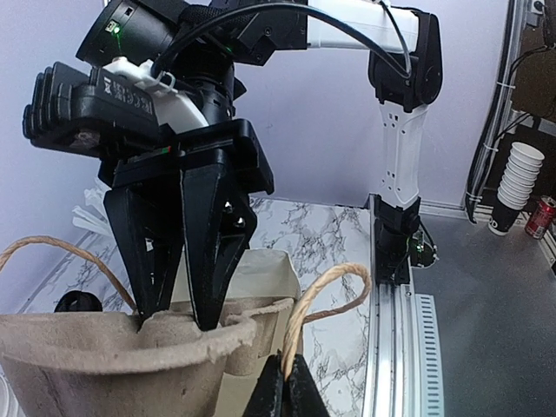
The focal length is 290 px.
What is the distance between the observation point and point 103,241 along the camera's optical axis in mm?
646

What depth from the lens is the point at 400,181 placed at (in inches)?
17.80

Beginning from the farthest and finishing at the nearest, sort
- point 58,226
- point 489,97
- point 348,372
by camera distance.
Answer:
point 58,226, point 489,97, point 348,372

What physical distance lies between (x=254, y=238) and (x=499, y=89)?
678mm

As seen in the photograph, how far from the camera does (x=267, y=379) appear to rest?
75mm

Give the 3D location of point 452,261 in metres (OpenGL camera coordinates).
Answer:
(0.370, -0.104, -0.567)

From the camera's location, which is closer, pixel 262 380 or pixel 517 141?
pixel 262 380

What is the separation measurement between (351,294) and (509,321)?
332 millimetres

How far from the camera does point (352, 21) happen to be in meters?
0.24

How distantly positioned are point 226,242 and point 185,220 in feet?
0.14

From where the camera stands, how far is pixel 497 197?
0.61m

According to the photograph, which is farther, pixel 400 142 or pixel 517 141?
pixel 517 141

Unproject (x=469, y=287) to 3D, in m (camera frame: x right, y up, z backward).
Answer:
(0.381, -0.150, -0.506)

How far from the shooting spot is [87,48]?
0.14 metres

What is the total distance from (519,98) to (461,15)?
23.6 cm

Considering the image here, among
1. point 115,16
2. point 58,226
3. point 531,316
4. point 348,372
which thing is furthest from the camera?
point 58,226

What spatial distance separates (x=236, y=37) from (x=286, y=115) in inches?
21.68

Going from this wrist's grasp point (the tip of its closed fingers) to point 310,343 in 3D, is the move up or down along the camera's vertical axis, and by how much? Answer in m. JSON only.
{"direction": "down", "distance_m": 0.153}

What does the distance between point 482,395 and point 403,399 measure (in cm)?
13.9

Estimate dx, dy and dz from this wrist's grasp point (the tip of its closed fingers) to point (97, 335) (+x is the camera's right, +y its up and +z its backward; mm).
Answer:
(-92, -6, -23)

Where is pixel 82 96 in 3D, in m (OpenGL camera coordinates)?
(-0.062, 0.036, -0.071)

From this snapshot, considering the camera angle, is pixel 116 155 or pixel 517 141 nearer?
pixel 116 155

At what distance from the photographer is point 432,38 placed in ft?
0.93

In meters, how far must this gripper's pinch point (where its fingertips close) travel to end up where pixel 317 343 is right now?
0.38

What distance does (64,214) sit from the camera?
608 mm

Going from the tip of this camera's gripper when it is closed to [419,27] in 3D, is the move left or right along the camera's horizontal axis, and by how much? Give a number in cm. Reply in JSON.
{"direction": "right", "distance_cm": 16.3}

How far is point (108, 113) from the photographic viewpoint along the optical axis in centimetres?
8.1
